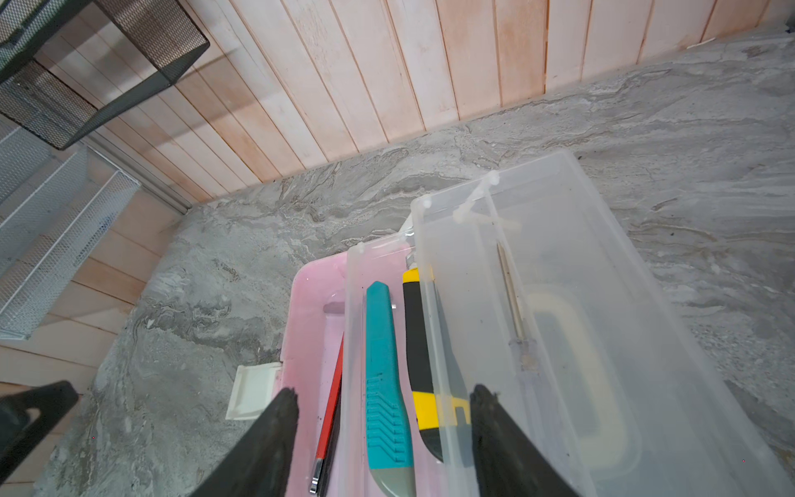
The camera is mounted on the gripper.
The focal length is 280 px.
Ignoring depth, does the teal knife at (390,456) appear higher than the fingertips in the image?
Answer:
No.
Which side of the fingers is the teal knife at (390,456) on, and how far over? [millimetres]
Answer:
Around 10 mm to the right.
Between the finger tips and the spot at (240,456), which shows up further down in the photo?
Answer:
In the photo, the spot at (240,456) appears further down.
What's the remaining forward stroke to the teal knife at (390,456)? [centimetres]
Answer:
Something like 4.7 cm.
